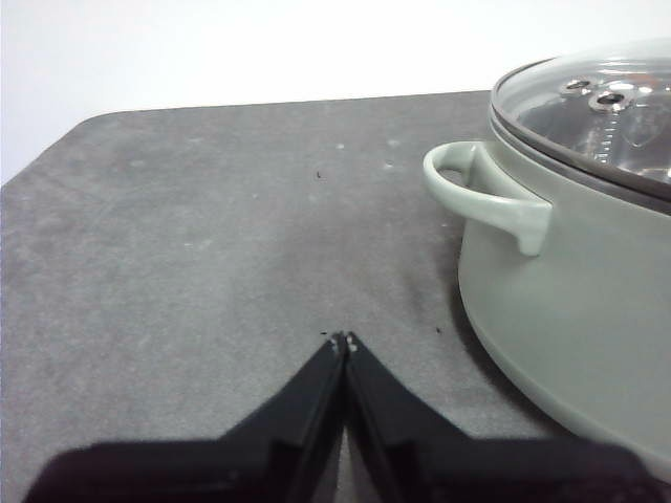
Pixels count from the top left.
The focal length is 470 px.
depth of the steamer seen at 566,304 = 7.5 in
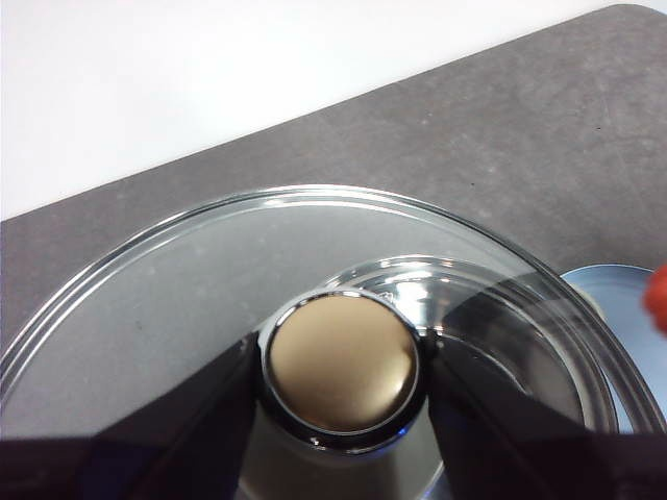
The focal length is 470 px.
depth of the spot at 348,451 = 4.1 in
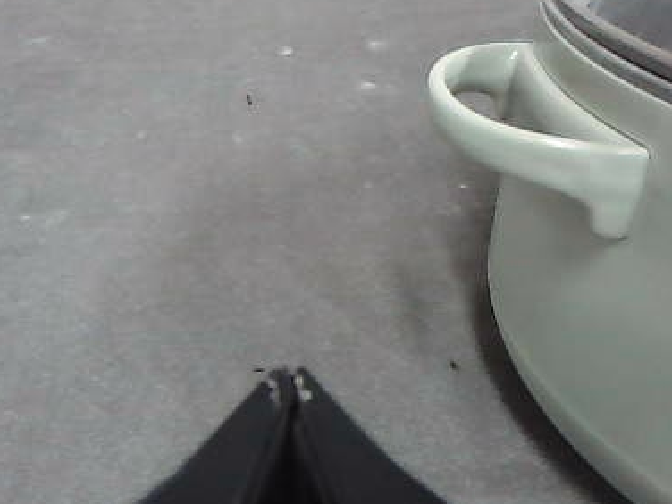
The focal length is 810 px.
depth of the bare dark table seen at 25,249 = 14.6 in
